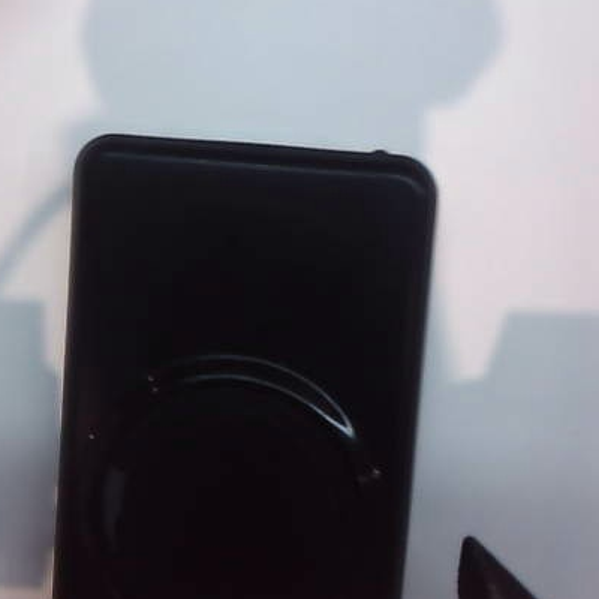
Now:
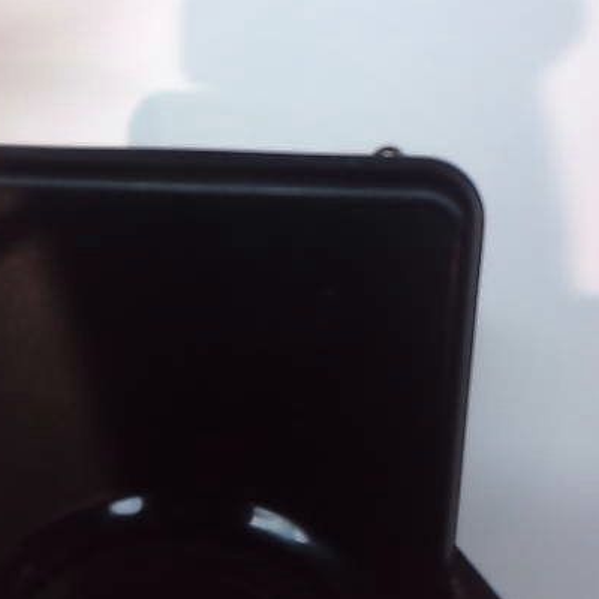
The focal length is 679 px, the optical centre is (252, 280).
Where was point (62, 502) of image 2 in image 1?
moved
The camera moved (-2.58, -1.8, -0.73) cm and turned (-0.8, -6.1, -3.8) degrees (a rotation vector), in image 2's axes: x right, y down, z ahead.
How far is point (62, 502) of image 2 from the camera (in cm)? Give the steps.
Match in image 1: it moved, so can't triangulate
Depth ≈ 8.4 cm
